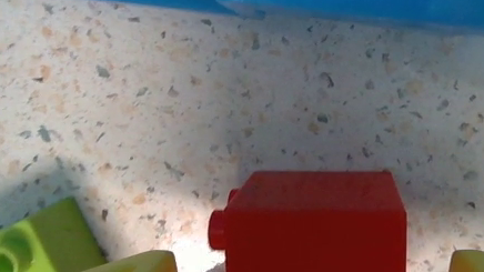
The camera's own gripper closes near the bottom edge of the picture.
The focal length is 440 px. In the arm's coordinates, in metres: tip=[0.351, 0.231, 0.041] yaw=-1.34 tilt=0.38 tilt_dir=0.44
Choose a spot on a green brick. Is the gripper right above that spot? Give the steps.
Green brick: at (51, 244)
Going straight down, the gripper lands at: (312, 271)
Error right in the image ≈ -0.070 m
Error up in the image ≈ -0.002 m
Image right, in the arm's axes = (cos(yaw), sin(yaw)) = (cos(-1.34), sin(-1.34)) = (0.229, -0.973)
Image up, in the arm's axes = (-sin(yaw), cos(yaw)) = (0.973, 0.229)
Move = error right × image right + error up × image up = -0.070 × (0.229, -0.973) + (-0.002) × (0.973, 0.229) = (-0.018, 0.068) m
Goal = tip + move = (0.351, 0.231) + (-0.018, 0.068) = (0.333, 0.299) m
Length of the move = √((-0.018)² + 0.068²) = 0.070 m
Lined up (within 0.02 m)? 0.070 ≥ 0.02, so no
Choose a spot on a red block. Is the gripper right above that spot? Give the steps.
Red block: at (312, 241)
Going straight down, the gripper lands at: (312, 271)
Error right in the image ≈ 0.001 m
Error up in the image ≈ 0.007 m
Image right, in the arm's axes = (cos(yaw), sin(yaw)) = (cos(-1.34), sin(-1.34)) = (0.229, -0.973)
Image up, in the arm's axes = (-sin(yaw), cos(yaw)) = (0.973, 0.229)
Move = error right × image right + error up × image up = 0.001 × (0.229, -0.973) + 0.007 × (0.973, 0.229) = (0.007, 0.001) m
Goal = tip + move = (0.351, 0.231) + (0.007, 0.001) = (0.358, 0.232) m
Length of the move = √(0.007² + 0.001²) = 0.007 m
Lined up (within 0.02 m)? 0.007 < 0.02, so yes
